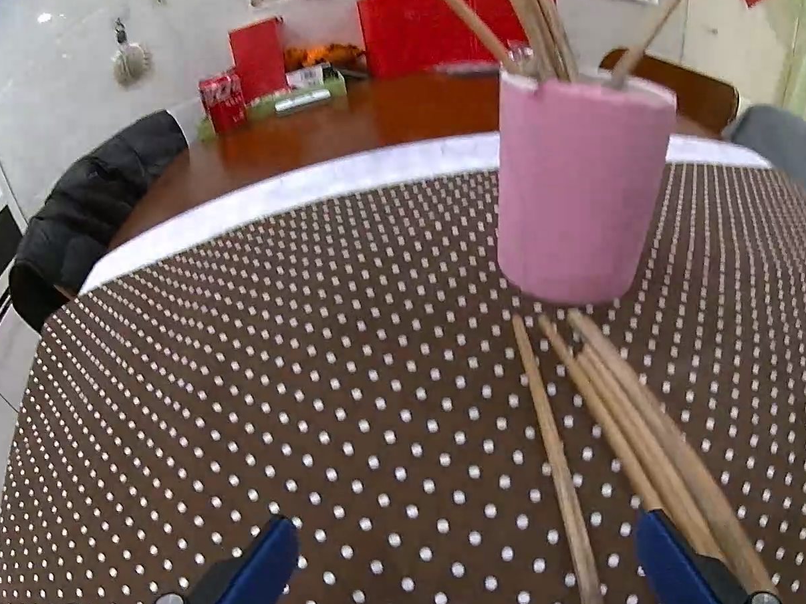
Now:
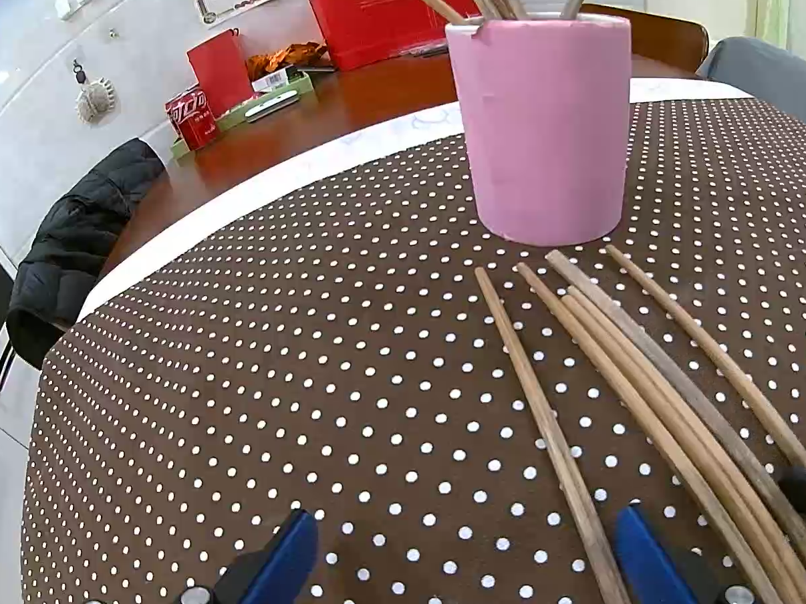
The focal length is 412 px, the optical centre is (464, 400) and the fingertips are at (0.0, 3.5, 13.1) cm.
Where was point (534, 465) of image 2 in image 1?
[527, 516]
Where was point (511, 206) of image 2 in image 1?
[533, 261]
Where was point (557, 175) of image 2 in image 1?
[583, 239]
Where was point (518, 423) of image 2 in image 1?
[516, 473]
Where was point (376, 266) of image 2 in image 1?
[393, 296]
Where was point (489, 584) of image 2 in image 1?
out of view
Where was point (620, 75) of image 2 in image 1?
[659, 151]
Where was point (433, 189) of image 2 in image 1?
[456, 226]
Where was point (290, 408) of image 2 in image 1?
[297, 425]
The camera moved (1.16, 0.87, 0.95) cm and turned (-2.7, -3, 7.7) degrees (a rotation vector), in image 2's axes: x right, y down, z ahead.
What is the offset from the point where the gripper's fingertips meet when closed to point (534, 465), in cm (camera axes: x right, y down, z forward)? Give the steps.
Match in image 1: (527, 516)
Lens distortion: too large to triangulate
Depth ~ 13.2 cm
Right of the camera = (x - centre x) * depth / focal length = (534 - 464) * 13.2 / 412 = 2.2 cm
Down from the camera = (y - centre y) * depth / focal length = (465 - 400) * 13.2 / 412 = 2.1 cm
From the fingertips = (right, down, depth) - fingertips = (2.2, 2.1, 13.2) - (0.0, 3.5, 13.1) = (2.2, -1.4, 0.1) cm
If I closed now, would that point be between the fingertips? maybe
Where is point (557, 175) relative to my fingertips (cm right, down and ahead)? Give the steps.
Match in image 1: (583, 239)
Lens distortion: too large to triangulate
Depth ~ 15.5 cm
Right of the camera ~ 4.0 cm
Down from the camera ~ -9.7 cm
From the fingertips = (right, down, depth) - fingertips = (4.0, -9.7, 15.5) - (0.0, 3.5, 13.1) = (4.0, -13.2, 2.4) cm
If I closed now, would that point be between the fingertips? no
